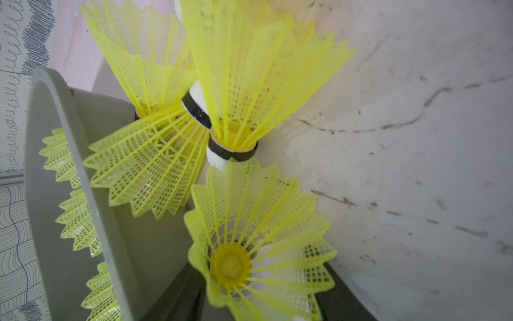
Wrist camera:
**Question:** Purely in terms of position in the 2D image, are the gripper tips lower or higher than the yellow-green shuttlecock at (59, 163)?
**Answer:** lower

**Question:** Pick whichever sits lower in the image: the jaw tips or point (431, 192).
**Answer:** the jaw tips

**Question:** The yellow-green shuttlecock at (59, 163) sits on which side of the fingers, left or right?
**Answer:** left

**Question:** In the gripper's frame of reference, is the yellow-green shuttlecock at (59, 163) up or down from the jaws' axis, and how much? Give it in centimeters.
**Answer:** up: 1.5

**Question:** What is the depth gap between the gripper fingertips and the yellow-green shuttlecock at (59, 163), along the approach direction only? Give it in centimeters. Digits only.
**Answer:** 7.0

